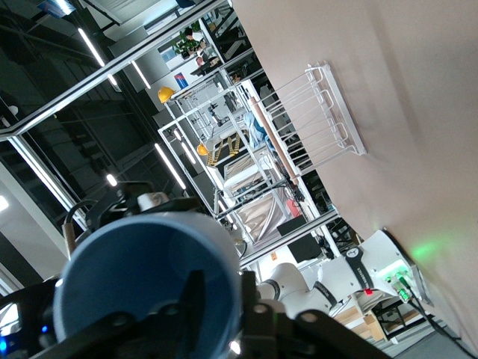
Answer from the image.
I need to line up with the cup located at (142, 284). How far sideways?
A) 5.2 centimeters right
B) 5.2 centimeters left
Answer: B) 5.2 centimeters left
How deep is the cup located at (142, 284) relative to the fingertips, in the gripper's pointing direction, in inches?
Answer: 0.8 inches
